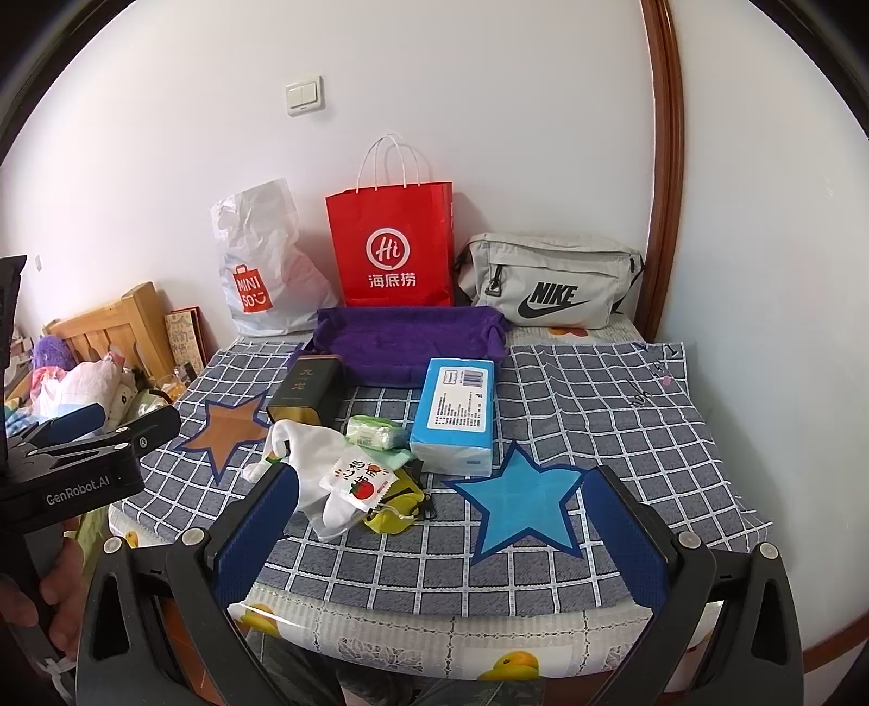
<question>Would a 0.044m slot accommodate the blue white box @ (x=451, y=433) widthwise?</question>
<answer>No.</answer>
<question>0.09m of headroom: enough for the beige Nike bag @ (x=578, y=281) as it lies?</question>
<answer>No.</answer>
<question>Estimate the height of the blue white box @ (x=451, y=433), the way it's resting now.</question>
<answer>0.057m.</answer>
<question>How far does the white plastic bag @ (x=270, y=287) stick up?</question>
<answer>0.302m.</answer>
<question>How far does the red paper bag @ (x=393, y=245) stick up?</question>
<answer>0.260m.</answer>
